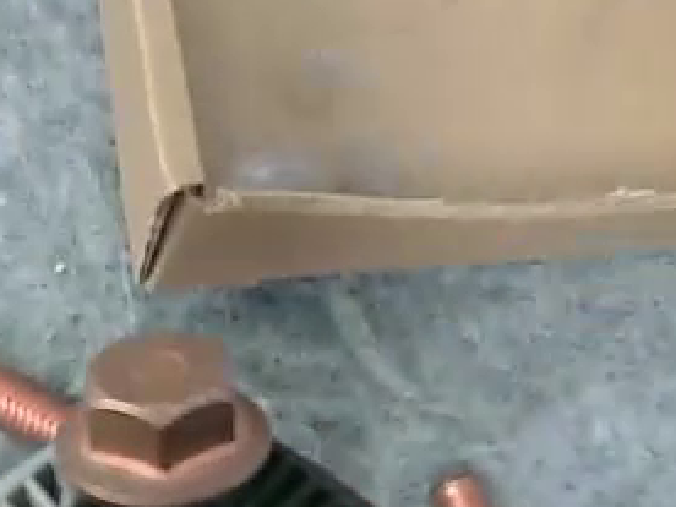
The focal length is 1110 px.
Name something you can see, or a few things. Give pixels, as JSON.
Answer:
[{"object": "cardboard box", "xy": [216, 238]}]

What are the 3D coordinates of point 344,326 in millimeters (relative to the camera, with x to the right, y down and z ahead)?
(1, 12, 176)

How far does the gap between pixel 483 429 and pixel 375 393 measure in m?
0.018

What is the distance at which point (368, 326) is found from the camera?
0.176 m

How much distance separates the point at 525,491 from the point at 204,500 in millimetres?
79

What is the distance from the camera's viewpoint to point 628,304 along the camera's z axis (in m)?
0.184

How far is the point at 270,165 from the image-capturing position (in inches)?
7.23

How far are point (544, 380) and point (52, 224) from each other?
82 mm

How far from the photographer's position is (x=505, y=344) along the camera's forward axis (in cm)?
17.8

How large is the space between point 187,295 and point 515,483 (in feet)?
0.195

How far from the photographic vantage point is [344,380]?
0.567 ft

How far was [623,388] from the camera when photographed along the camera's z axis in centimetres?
18.1

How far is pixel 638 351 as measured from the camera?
183mm

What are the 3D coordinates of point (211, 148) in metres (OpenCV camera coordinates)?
(-0.021, -0.017, 0.181)

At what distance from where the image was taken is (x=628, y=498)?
176 millimetres
